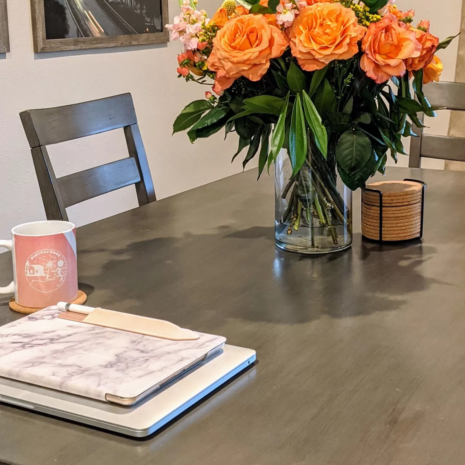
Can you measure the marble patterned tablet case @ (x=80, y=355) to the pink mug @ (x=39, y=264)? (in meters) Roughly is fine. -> about 0.20m
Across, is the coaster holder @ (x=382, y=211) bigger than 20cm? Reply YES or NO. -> NO
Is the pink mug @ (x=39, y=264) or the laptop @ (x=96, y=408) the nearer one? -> the laptop
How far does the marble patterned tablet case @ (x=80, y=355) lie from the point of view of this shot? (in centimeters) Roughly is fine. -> about 136cm
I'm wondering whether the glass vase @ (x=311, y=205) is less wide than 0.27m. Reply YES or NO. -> YES
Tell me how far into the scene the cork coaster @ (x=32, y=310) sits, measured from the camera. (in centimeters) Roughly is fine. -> about 154cm
